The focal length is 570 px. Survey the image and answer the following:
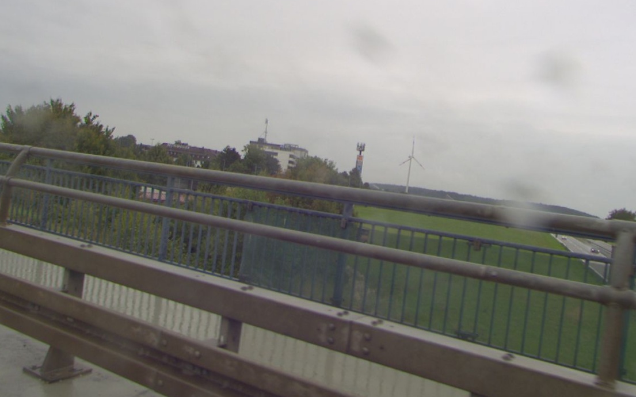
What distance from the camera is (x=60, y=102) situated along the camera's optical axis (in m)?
51.0

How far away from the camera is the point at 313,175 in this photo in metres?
50.0

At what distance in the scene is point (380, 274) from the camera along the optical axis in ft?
17.7

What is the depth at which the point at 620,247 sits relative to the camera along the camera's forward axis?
70578 mm

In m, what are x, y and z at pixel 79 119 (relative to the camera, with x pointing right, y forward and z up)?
(-22.27, 52.65, 7.12)

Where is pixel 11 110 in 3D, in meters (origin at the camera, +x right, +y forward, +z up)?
(-27.99, 51.36, 7.71)

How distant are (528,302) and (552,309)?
0.19 meters

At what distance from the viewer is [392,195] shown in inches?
105

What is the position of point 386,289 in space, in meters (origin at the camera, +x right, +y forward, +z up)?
(0.65, 5.38, -0.83)

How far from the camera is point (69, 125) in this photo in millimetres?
46668

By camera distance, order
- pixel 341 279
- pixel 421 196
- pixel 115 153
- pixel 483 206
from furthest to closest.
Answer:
pixel 115 153
pixel 341 279
pixel 421 196
pixel 483 206

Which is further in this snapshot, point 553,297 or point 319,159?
point 319,159

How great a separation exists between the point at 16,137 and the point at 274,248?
46.2 metres

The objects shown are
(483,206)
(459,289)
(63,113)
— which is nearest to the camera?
(483,206)

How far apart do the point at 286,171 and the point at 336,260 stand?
45.2 meters

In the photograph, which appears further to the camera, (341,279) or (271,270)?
(271,270)

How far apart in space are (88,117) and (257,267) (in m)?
52.4

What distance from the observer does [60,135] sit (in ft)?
138

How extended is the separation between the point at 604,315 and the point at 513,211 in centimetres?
261

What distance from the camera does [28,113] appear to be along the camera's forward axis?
4665cm

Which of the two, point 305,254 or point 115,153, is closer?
point 305,254

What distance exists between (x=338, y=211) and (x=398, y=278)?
44886mm

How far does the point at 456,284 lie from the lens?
4.98 m
